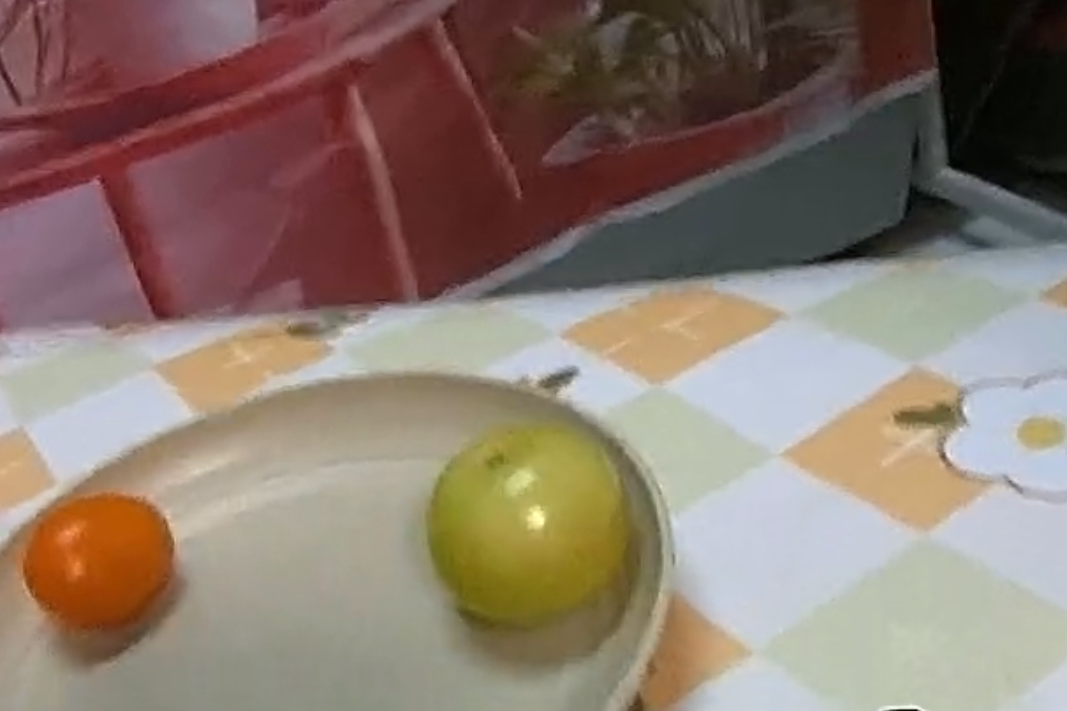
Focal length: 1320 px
**Question:** To keep a tool well away from the green fruit at x=532, y=523, on which side of the orange at x=101, y=555 should it wait, left or right in the image?
**Answer:** left

**Question:** Would it be a mistake to describe the green fruit at x=532, y=523 as being to the left of the orange at x=101, y=555 in this photo?
**Answer:** yes

